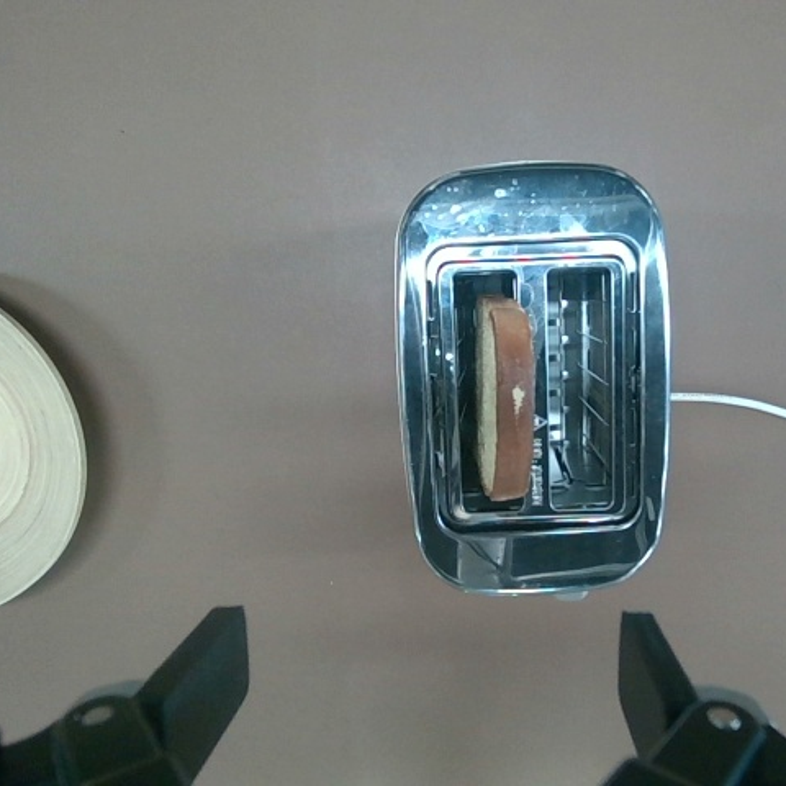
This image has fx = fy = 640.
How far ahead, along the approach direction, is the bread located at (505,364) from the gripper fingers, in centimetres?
14.8

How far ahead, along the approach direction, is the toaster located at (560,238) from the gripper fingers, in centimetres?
19.6

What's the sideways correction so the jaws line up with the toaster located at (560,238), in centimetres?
right by 5.5

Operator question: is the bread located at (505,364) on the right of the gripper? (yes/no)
yes

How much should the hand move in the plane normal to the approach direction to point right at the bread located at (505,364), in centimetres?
right by 2.3 and up by 5.8

